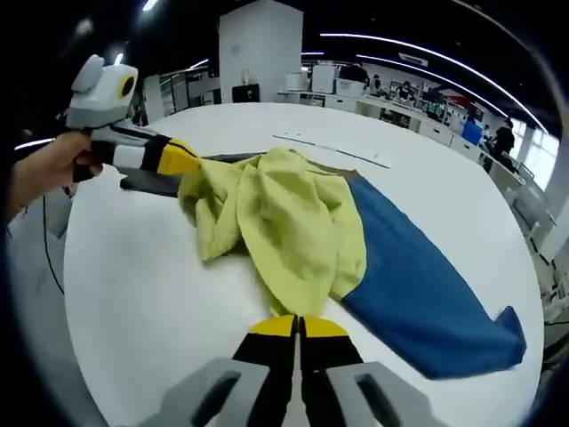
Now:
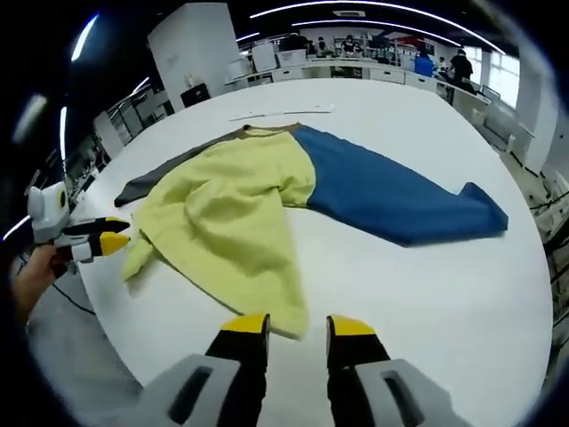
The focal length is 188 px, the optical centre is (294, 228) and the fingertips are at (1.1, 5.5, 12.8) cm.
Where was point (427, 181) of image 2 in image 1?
[471, 296]
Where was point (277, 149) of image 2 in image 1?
[332, 198]
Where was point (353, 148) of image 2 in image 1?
[411, 228]
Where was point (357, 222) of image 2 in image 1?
[390, 336]
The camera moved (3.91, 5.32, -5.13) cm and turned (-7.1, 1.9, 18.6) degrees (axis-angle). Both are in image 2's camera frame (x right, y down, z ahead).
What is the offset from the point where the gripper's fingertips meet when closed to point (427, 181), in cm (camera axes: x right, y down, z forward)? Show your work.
Match in image 1: (471, 296)
Lens distortion: too large to triangulate
Estimated depth ~ 19.7 cm
Right of the camera ~ 17.5 cm
Down from the camera ~ -6.1 cm
From the fingertips = (right, down, depth) - fingertips = (17.5, -6.1, 19.7) - (1.1, 5.5, 12.8) = (16.4, -11.6, 6.9) cm
If I closed now, would that point be between the fingertips? no
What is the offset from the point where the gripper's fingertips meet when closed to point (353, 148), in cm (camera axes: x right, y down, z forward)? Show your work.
Match in image 1: (411, 228)
Lens distortion: too large to triangulate
Estimated depth ~ 26.0 cm
Right of the camera ~ 9.1 cm
Down from the camera ~ -12.3 cm
From the fingertips = (right, down, depth) - fingertips = (9.1, -12.3, 26.0) - (1.1, 5.5, 12.8) = (8.0, -17.8, 13.2) cm
If I closed now, would that point be between the fingertips? no
